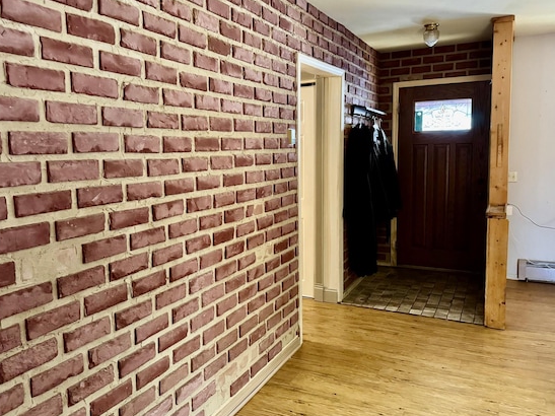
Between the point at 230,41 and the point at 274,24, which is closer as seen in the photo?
the point at 230,41

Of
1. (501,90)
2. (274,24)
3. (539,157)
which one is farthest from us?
(539,157)

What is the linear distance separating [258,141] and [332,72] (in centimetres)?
138

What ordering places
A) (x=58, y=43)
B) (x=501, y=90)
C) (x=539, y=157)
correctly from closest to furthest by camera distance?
(x=58, y=43), (x=501, y=90), (x=539, y=157)

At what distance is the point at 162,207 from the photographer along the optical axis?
1725mm

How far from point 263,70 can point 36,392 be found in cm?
188

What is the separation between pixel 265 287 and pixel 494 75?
2335 millimetres

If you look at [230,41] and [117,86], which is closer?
[117,86]

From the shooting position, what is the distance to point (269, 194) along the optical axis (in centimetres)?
257

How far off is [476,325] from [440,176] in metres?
1.86

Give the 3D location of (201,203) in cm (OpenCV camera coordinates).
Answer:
(-34, -2, 196)

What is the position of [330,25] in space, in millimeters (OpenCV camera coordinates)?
(411, -1426, 3423)

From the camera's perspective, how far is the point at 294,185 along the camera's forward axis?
9.45 ft

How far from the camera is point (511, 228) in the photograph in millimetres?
4529

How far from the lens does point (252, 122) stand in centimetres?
236

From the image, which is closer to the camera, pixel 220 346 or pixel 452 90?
pixel 220 346

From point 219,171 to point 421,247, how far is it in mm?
3478

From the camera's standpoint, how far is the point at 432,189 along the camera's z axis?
4827 millimetres

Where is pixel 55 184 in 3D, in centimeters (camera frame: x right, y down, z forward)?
(-66, -7, 128)

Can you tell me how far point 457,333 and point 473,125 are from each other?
2306 millimetres

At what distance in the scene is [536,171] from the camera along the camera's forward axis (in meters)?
4.38

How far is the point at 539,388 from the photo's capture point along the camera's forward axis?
8.31 feet

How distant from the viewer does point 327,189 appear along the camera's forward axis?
3.92 metres
